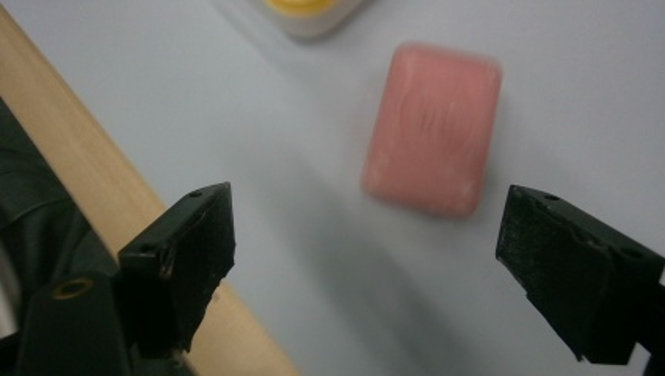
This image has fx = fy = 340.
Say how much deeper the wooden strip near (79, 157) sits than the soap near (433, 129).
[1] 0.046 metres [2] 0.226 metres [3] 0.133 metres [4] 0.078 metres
1
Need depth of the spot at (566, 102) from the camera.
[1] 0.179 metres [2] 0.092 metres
1
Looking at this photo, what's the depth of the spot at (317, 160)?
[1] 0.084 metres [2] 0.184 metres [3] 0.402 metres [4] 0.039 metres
2
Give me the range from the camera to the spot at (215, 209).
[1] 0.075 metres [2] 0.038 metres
1
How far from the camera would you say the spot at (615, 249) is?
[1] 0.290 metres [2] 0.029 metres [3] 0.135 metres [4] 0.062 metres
4
